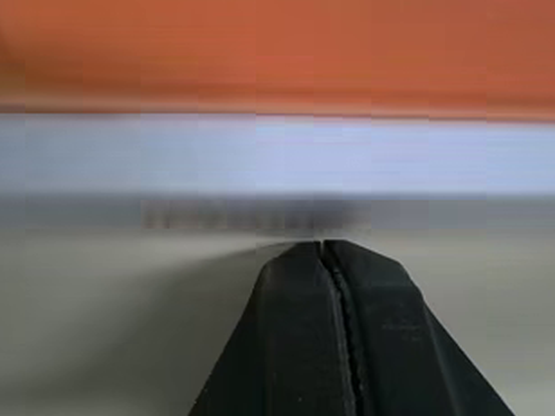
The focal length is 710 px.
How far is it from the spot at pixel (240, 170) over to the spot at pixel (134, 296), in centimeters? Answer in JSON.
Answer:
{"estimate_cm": 2.8}
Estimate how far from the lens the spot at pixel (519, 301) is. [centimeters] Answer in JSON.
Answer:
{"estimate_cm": 10.1}
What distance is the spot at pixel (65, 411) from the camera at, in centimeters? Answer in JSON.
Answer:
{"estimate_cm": 9.1}
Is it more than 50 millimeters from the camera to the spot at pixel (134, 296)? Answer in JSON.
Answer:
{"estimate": true}
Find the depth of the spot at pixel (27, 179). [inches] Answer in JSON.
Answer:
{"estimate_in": 2.9}
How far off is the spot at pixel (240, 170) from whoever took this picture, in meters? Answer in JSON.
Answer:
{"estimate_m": 0.076}
